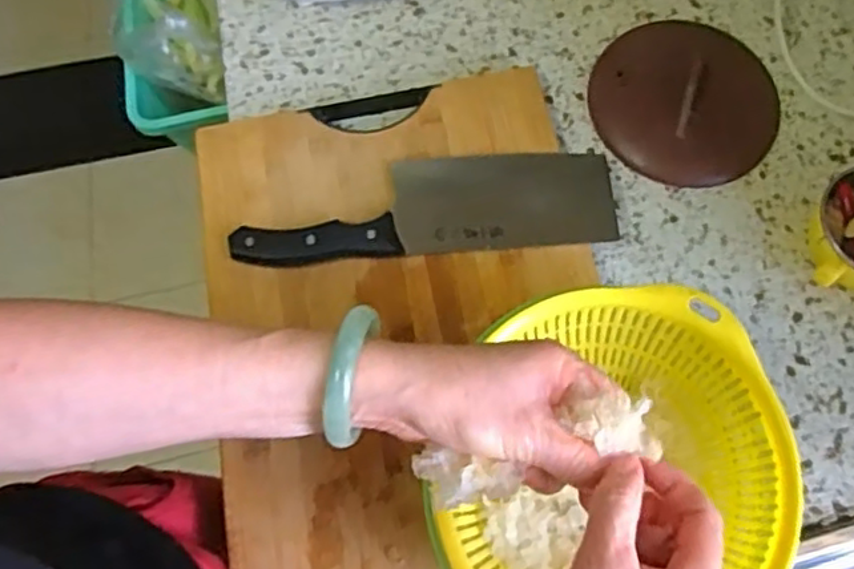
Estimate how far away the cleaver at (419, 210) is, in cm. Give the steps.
Opposite edges: (227, 237), (615, 207)
Actual span: about 30.8 cm
Span in the image = sqrt((615 - 227)^2 + (237 - 207)^2) = 389 px
Focal length: about 760 px
Distance = focal length * actual span / span in the image = 760 * 30.8 / 389 = 60.2 cm
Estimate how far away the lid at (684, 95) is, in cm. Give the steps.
Opposite edges: (586, 104), (780, 104)
Actual span: about 17.2 cm
Span in the image = 780 - 586 = 194 px
Distance = focal length * actual span / span in the image = 760 * 17.2 / 194 = 67.4 cm
